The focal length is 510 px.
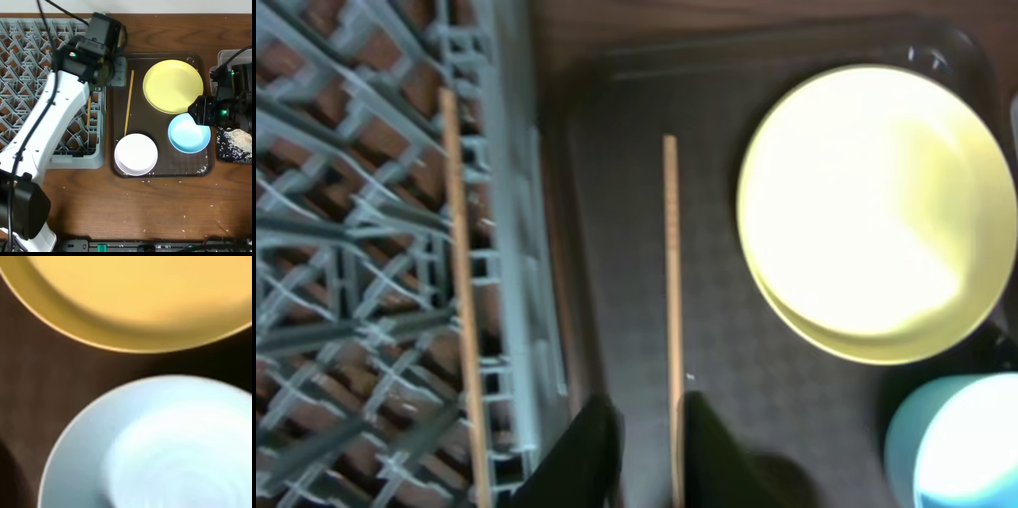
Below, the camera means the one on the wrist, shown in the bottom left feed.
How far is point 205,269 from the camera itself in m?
0.248

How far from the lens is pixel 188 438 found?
0.803 feet

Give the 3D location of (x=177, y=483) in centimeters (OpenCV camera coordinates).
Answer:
(2.4, 4.9, 24.7)

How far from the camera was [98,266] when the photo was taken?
0.866 feet

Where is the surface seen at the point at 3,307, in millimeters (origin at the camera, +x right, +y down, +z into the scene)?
(-68, -42, 280)

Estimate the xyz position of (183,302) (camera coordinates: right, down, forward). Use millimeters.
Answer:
(26, -38, 251)

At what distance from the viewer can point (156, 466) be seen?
250 mm

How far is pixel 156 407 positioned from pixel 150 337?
0.125 feet

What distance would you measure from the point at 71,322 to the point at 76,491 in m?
0.083

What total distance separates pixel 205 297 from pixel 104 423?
77 mm

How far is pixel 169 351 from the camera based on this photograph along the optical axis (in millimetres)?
236

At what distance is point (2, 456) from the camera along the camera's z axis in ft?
0.911

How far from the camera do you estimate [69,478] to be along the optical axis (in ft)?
0.758

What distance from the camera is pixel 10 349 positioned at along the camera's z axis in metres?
0.278

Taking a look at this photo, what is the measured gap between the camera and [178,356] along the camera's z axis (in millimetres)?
252
